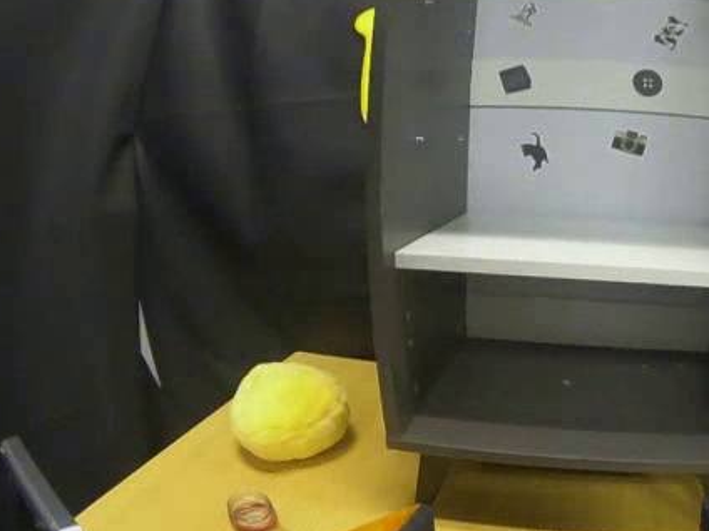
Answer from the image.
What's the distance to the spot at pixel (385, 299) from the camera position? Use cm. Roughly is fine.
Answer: About 47 cm.
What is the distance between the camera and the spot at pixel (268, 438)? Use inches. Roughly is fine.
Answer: Its depth is about 25 in.
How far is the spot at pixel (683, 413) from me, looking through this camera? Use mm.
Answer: Close to 467 mm.
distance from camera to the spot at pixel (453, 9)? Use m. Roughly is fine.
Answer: Roughly 0.55 m from the viewpoint.
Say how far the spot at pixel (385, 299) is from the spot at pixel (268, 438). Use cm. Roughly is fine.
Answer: That's roughly 30 cm.
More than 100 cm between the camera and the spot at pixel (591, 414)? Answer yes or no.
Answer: No
